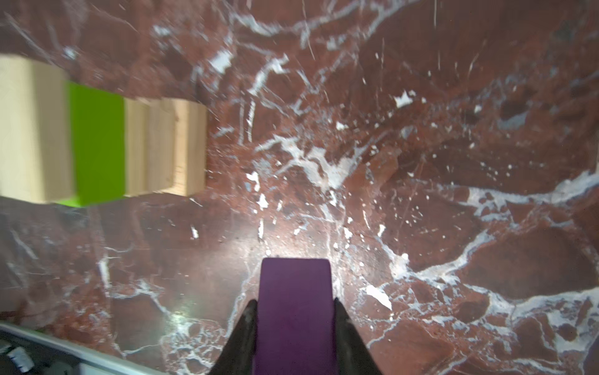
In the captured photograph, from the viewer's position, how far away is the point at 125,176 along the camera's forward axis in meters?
0.14

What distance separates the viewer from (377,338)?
0.20m

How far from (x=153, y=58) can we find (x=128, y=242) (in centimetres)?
18.8

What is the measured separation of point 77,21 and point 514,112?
0.40 meters

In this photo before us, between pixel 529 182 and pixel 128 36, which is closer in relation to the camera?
pixel 529 182

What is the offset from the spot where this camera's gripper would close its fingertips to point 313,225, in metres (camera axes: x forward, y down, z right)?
(0.101, -0.019, 0.021)

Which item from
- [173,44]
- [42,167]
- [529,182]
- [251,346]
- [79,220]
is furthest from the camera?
[79,220]

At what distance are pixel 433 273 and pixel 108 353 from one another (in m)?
0.40

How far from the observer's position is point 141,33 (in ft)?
0.66

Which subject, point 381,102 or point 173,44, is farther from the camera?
point 173,44

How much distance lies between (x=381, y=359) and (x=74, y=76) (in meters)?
0.41

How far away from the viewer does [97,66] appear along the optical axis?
0.22 metres

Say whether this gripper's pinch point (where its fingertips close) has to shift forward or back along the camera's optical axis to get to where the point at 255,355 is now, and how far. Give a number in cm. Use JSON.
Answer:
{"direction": "back", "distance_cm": 2.1}

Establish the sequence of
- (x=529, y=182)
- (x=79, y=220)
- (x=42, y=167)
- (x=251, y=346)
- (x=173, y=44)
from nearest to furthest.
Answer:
1. (x=251, y=346)
2. (x=42, y=167)
3. (x=529, y=182)
4. (x=173, y=44)
5. (x=79, y=220)

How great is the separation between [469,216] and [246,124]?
0.20 meters

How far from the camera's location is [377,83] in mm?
167

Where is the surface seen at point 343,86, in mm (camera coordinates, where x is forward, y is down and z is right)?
(172, -78, 42)

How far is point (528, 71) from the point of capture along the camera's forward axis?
0.481 ft

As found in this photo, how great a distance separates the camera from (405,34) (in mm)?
158

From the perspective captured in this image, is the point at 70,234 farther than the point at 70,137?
Yes

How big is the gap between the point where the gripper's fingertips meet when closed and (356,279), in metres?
0.12

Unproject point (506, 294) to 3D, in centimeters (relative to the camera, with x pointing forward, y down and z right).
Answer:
(17.0, 8.0, 17.5)

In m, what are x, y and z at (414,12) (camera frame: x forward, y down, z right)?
(0.155, -0.121, 0.090)

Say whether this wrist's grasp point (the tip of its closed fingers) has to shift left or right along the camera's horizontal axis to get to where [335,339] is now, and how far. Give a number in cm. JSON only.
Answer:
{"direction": "right", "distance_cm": 1.7}

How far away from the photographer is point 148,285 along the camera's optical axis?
0.811ft

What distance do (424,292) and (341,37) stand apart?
211 millimetres

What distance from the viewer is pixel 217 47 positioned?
188 mm
